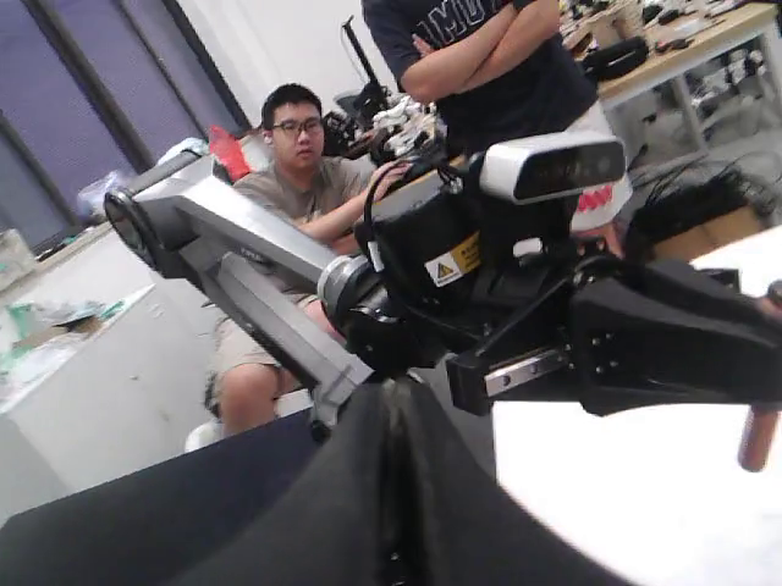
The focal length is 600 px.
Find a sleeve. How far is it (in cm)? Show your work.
Position in the image: (392, 36)
Edge pixels: (375, 43), (407, 25)
Apparent size = √((407 - 375)² + (43 - 25)²) = 37 px
Physical size ≈ 7.7 cm
Depth = focal length × physical size / apparent size = 600 × 7.7 / 37 = 124.9 cm
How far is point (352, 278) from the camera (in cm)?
43.3
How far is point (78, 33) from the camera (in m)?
3.20
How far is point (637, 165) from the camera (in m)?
3.04
